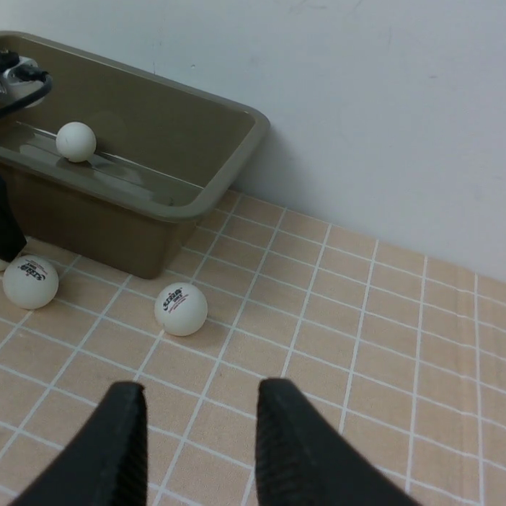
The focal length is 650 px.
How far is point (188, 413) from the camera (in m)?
0.44
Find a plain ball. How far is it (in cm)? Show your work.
Location: (77, 143)
Opposite edges: (59, 130), (93, 153)
Apparent size = √((93 − 59)² + (153 − 130)²) = 41 px
True size ≈ 4.0 cm
Distance from the camera = focal length × true size ÷ apparent size = 650 × 4.0 ÷ 41 = 63.4 cm
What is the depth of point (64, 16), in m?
0.66
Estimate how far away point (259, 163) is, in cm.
67.0
